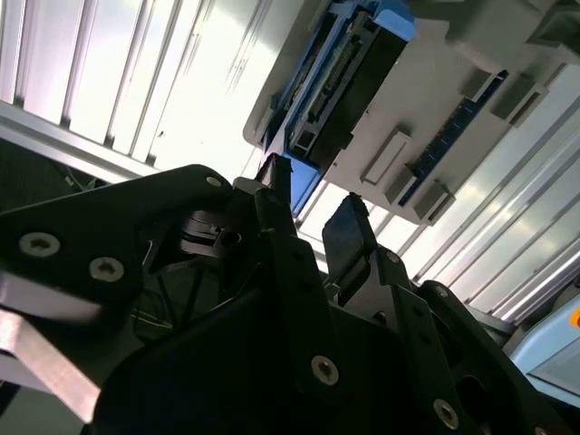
Operator: Compared with the spot at 292,319, is the spot at 481,275 closer to the camera?
Robot: No.
Operator: How far away does the spot at 290,234 sit from the point where this was shot in inches? Answer in a sentence.
Robot: The camera is separated from the spot at 290,234 by 3.9 in.
Operator: what depth is the spot at 555,254 at
Give it in inches. Answer in a sentence.
Robot: The distance from the camera to the spot at 555,254 is 15.9 in.
Operator: Measure how much further back the spot at 135,101 is relative to the spot at 371,347. Give it in inches. Answer in a sentence.
Robot: The spot at 135,101 sits deeper in the scene than the spot at 371,347, by 9.2 in.
